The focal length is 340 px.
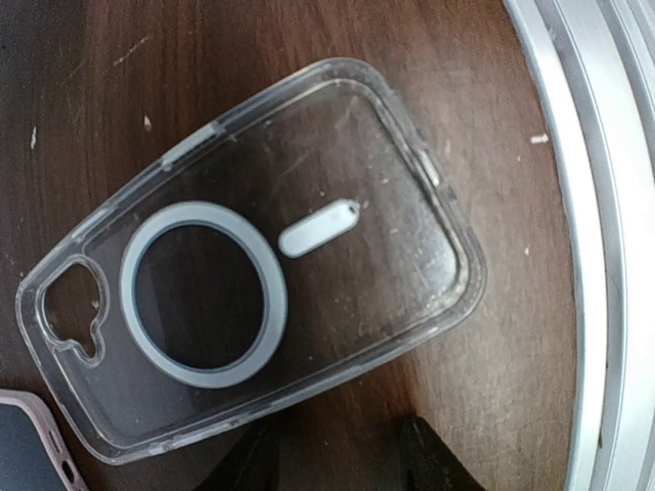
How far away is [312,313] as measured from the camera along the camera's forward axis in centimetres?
9.3

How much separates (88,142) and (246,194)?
6.7 cm

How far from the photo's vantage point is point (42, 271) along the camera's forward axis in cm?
10.1

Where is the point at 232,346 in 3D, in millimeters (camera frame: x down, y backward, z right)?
(27, -96, -30)

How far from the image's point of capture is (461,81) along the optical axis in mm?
85

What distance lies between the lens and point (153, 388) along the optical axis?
100 mm

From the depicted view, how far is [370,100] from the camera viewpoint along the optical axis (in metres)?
0.087

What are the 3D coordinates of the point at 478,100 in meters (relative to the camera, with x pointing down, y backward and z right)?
(-0.044, -0.085, 0.040)

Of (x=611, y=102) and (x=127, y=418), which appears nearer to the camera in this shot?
(x=611, y=102)

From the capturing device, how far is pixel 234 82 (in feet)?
0.295

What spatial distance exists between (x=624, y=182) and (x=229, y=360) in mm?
135

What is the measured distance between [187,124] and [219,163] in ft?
0.057

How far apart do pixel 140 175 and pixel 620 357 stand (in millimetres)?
168

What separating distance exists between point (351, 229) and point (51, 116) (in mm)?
127

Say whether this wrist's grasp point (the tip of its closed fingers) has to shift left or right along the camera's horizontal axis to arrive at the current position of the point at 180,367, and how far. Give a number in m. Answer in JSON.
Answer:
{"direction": "left", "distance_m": 0.050}

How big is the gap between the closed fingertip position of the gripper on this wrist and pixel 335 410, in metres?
0.008

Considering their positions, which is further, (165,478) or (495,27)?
(165,478)

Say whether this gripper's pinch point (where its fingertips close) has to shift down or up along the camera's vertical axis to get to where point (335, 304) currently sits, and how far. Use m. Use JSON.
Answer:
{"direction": "up", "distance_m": 0.040}

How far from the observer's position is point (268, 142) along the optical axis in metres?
0.091

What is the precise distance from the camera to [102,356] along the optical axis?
101 mm

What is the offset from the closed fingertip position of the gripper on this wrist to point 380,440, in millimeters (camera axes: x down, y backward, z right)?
(3, -1, 12)

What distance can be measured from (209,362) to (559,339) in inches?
4.21

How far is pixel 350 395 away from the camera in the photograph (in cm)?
9.4

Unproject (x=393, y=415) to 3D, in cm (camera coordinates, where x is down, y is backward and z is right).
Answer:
(4.7, -9.4, 1.7)
